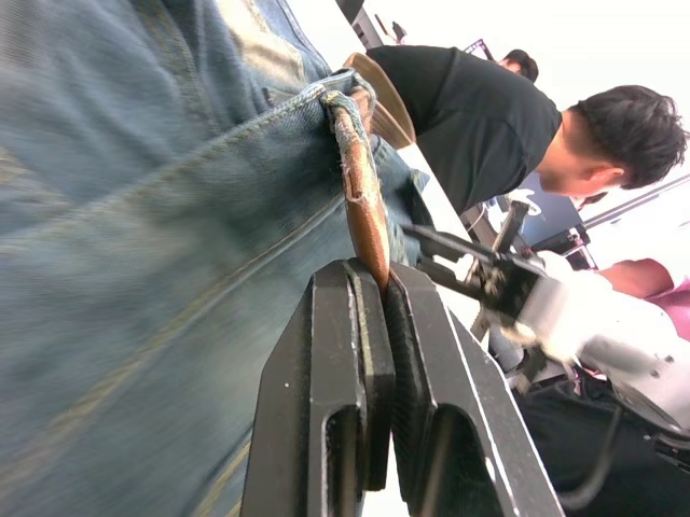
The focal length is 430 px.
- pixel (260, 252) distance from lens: 12.5cm.
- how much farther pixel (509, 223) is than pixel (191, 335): 19.2cm.
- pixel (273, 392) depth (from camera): 6.0cm.
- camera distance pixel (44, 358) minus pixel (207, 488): -2.3cm.
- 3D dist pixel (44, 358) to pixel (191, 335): 3.3cm.
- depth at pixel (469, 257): 30.6cm.
